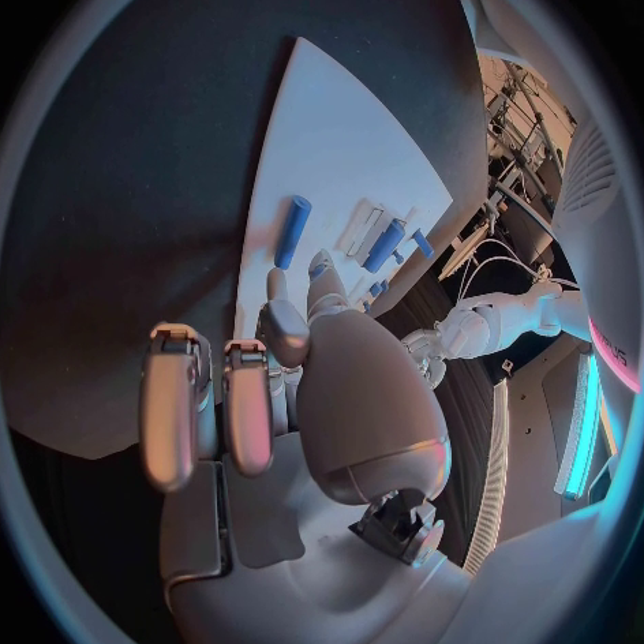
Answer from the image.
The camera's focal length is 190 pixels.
How far does the point at 213,210 lie from the point of view of this shot? Give it in centimeters. Roughly is fine. Just the number. 9
How far back from the lens is the point at 441,223? Give it in centimeters. Roughly is fine. Just the number. 36
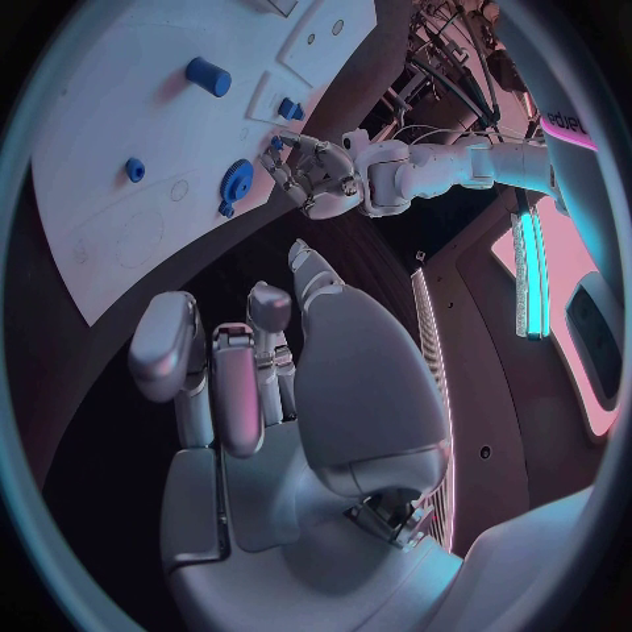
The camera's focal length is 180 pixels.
How far does the point at 161,250 lie from the point of view of this shot? Give it in centimeters. Roughly is fine. Just the number. 18
How far back from the lens is the point at 161,285? Give it in centimeters. Roughly is fine. Just the number. 23
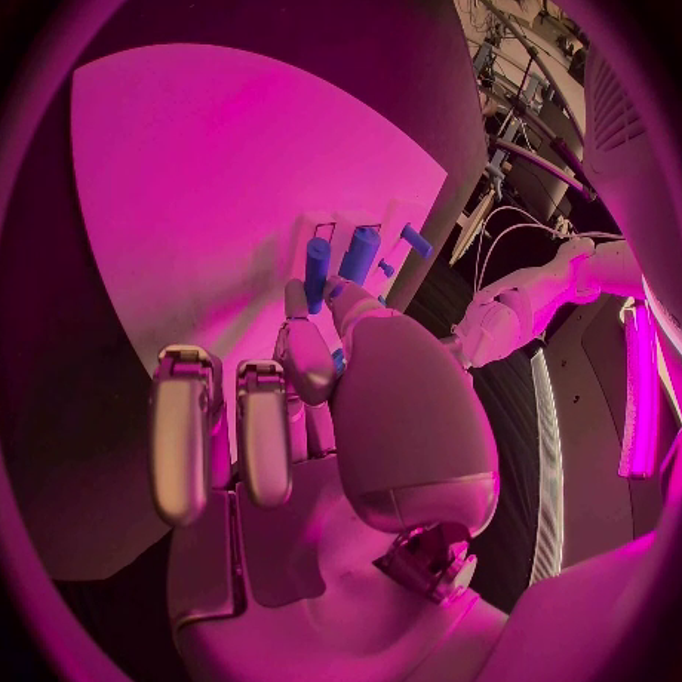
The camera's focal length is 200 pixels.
How far does the point at 197,146 lie from the point of view of this shot? Give it in centimeters. Roughly is fine. Just the number. 5
How far back from the lens is the point at 255,289? Give it in centimeters. Roughly is fine. Just the number. 12
